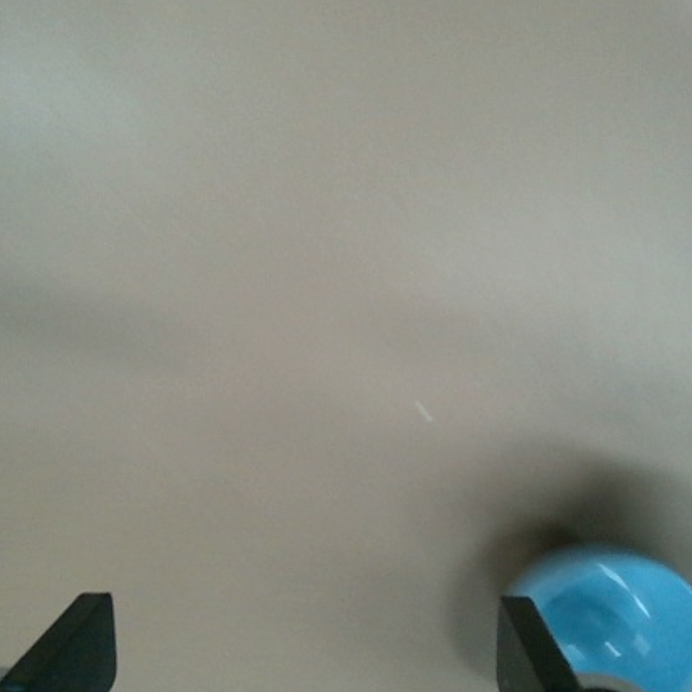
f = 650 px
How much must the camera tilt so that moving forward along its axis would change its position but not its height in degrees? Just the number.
78
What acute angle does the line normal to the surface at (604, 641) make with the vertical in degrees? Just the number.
31
